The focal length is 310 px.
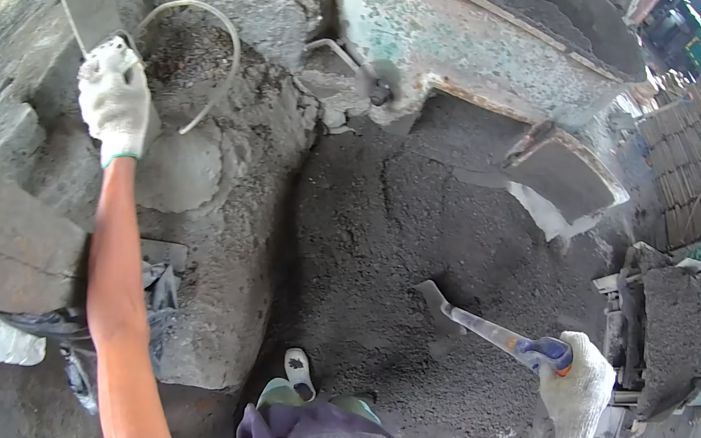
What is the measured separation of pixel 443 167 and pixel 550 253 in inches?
31.76

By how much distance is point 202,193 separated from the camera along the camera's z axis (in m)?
0.654

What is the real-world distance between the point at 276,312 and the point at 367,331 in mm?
360

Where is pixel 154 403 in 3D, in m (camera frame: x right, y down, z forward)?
(-0.162, 0.155, 0.188)

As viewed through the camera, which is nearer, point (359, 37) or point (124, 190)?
point (124, 190)

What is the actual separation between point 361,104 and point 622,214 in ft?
7.037

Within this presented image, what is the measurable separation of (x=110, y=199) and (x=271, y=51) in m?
0.637

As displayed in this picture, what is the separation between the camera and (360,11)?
26.48 inches

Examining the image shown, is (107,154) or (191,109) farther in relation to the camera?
(191,109)

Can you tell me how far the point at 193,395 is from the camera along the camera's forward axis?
2.983 ft

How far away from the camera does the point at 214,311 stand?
70.9 cm

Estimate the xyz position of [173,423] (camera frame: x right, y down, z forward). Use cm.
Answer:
(-65.0, 76.1, 83.1)

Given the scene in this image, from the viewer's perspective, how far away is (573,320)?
1.379 metres

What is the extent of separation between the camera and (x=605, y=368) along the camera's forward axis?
0.233 m

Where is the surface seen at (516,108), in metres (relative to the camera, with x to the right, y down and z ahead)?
(0.458, -0.302, 0.735)

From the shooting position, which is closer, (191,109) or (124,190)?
(124,190)

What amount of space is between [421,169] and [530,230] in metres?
0.560

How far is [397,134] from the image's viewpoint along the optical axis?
991 millimetres

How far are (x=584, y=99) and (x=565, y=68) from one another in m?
0.181

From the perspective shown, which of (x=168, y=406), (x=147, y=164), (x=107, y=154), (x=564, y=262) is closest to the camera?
(x=107, y=154)

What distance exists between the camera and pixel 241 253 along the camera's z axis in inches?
31.44

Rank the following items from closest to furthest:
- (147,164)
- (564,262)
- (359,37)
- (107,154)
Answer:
(107,154)
(147,164)
(359,37)
(564,262)

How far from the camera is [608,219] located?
1657 millimetres
